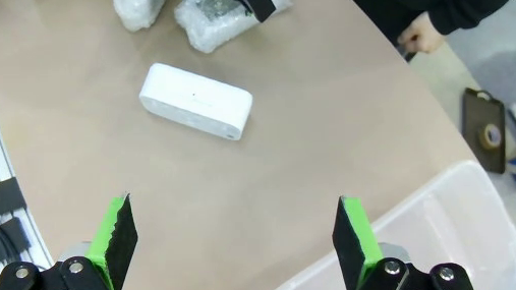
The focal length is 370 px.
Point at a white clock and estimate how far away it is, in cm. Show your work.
Pixel: (196, 101)
Opposite edges: (142, 83), (248, 119)
Apparent size = sqrt((248 - 142)**2 + (119 - 83)**2) = 112 px
Physical size ~ 13.4 cm
Distance from the camera = focal length * physical size / apparent size = 370 * 13.4 / 112 = 44.3 cm
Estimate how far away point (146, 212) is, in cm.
44.9
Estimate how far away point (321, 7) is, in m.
0.578
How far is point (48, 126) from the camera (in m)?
0.492
